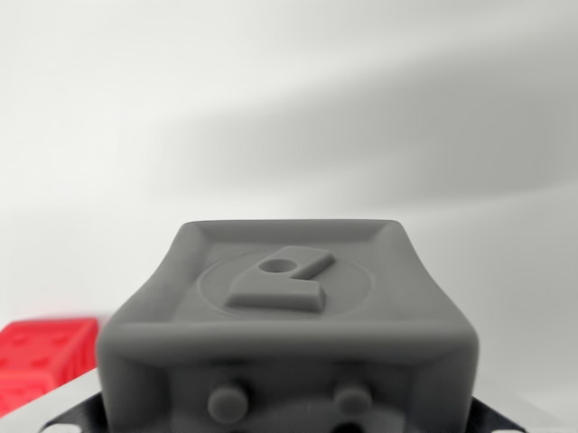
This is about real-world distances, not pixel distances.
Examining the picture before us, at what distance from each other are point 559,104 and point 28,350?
1.036 feet

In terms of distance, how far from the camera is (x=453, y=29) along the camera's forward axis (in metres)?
0.234

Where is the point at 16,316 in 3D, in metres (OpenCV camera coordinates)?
(-0.169, 0.059, 0.278)

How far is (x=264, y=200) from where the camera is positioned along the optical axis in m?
0.258

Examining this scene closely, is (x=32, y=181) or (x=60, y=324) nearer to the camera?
(x=32, y=181)

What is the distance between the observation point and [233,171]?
253 millimetres

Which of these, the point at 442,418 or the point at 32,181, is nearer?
the point at 442,418

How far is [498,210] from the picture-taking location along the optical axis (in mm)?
260

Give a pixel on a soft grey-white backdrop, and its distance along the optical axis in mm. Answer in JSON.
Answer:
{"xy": [289, 100], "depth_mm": 243}

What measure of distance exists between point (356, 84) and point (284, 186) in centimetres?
6.6

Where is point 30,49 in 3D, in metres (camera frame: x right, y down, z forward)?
(-0.136, -0.087, 0.236)

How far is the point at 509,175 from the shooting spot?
0.834 ft

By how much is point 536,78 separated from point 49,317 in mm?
308

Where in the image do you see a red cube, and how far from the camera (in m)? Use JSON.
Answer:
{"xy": [41, 358], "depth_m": 0.244}

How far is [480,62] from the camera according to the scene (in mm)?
238

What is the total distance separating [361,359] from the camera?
7.1 cm

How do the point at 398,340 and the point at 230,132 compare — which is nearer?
the point at 398,340

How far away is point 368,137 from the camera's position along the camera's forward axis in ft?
0.815

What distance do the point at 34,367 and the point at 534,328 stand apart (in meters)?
0.282
